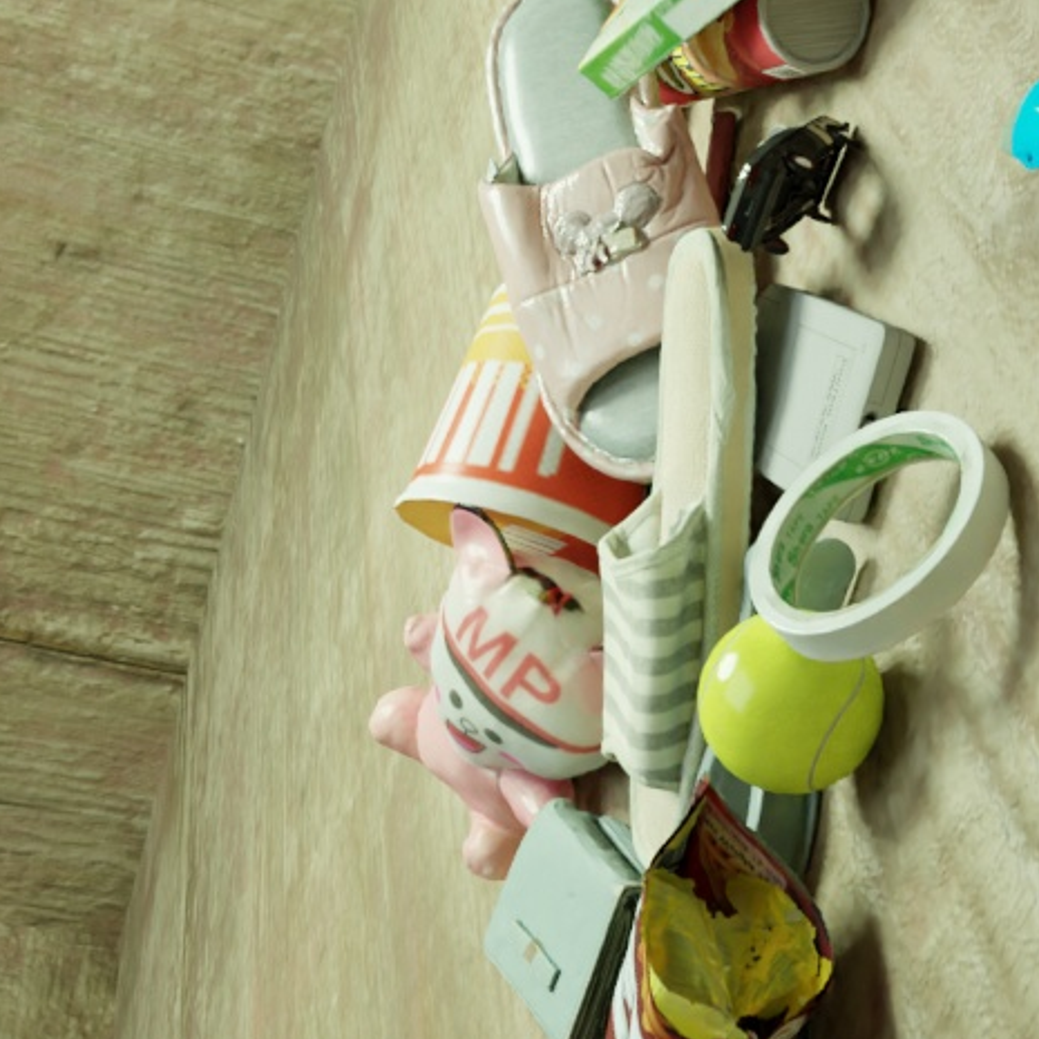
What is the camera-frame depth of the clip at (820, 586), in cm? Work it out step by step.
Edges: (839, 540), (789, 871)
True size across the line of sight ≈ 12.7 cm
Apparent size = √((839 − 789)² + (871 − 540)²) = 335 px
Focal length ≈ 2050 px
Distance = focal length × true size ÷ apparent size = 2050 × 12.7 ÷ 335 = 77.7 cm
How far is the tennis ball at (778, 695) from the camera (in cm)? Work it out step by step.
Edges: (696, 705), (883, 705)
True size across the line of sight ≈ 6.6 cm
Apparent size = 883 − 696 = 187 px
Distance = focal length × true size ÷ apparent size = 2050 × 6.6 ÷ 187 = 72.4 cm
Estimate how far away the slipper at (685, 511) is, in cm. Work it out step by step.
Edges: (714, 228), (637, 854)
True size across the line of sight ≈ 26.6 cm
Apparent size = √((714 − 637)² + (854 − 228)²) = 631 px
Distance = focal length × true size ÷ apparent size = 2050 × 26.6 ÷ 631 = 86.4 cm
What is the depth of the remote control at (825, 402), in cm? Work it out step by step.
Edges: (781, 285), (781, 493)
True size across the line of sight ≈ 8.3 cm
Apparent size = 493 − 285 = 208 px
Distance = focal length × true size ÷ apparent size = 2050 × 8.3 ÷ 208 = 81.8 cm
